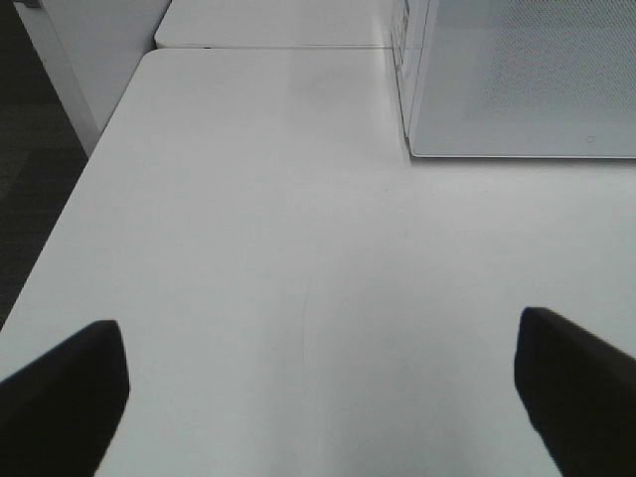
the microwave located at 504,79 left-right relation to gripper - right
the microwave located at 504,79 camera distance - 0.454 m
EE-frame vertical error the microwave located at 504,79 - 0.030 m up
